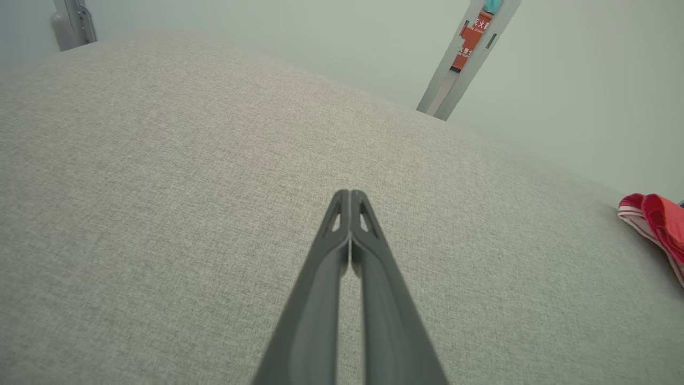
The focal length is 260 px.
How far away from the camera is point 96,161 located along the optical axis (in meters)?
0.187

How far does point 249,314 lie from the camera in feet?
0.501

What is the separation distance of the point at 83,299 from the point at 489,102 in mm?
844

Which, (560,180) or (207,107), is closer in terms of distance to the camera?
(207,107)

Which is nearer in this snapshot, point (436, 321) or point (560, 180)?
point (436, 321)

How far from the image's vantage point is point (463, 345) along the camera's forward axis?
0.174 m

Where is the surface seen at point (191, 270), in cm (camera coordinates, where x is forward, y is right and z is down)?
(15.9, -9.4, 5.4)

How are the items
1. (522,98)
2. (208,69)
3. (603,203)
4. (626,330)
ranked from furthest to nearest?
(522,98) > (603,203) > (208,69) > (626,330)

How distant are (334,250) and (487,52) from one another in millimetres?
750

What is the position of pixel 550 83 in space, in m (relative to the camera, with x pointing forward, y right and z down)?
(0.654, 0.541, -0.259)

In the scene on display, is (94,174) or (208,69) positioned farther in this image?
(208,69)

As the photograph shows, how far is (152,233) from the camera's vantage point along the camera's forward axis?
16.5 centimetres

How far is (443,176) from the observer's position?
0.298m

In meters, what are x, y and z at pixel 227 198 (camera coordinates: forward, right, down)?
(0.197, -0.087, 0.011)

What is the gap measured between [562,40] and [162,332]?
0.878 meters

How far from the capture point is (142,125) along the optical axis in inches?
8.77

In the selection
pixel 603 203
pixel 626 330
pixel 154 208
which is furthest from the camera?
pixel 603 203

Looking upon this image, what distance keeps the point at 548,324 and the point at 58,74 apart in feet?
1.691

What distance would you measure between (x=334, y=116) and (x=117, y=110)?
0.719 ft

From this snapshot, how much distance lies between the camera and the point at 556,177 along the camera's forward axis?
16.19 inches

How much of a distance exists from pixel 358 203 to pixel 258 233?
0.118 metres

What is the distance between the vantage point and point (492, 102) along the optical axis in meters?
0.707

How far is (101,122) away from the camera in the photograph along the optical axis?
8.41 inches
